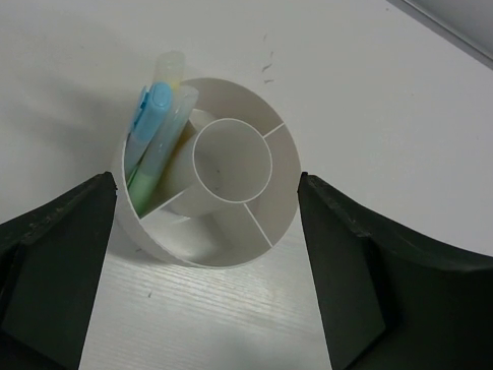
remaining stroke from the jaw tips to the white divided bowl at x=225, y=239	8cm
